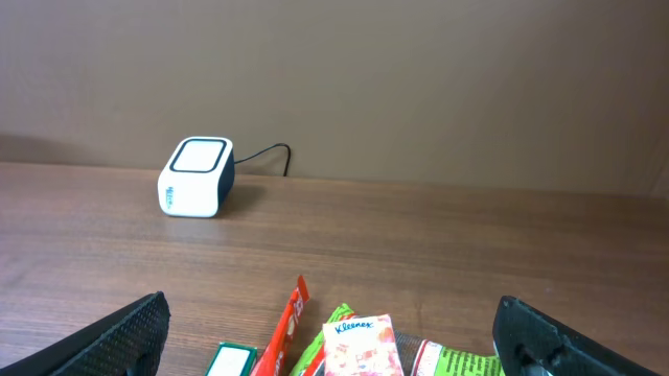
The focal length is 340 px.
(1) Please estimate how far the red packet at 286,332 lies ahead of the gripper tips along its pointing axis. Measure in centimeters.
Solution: That'd be 14 centimeters.
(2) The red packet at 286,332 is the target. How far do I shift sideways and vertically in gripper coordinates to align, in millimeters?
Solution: Go 39 millimeters to the left and 160 millimeters down.
